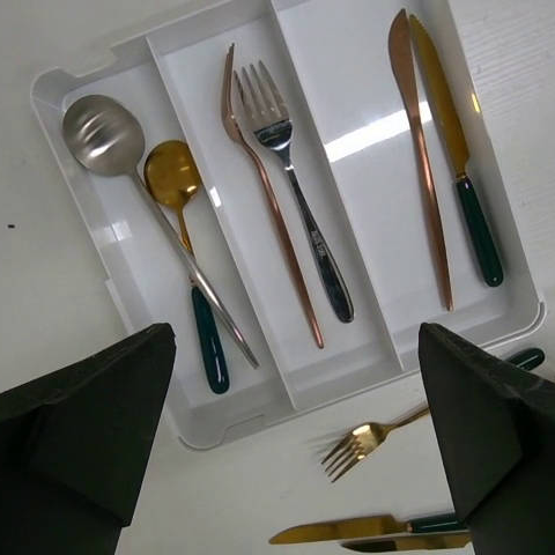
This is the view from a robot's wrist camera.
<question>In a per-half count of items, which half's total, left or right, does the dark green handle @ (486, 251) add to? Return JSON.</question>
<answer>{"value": "right"}</answer>
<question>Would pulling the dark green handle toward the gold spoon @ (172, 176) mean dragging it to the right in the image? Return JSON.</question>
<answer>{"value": "no"}</answer>
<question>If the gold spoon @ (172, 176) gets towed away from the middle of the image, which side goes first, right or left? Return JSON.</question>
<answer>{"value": "left"}</answer>
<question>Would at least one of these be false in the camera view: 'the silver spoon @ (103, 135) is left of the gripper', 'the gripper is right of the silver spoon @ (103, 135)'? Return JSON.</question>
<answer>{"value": "no"}</answer>
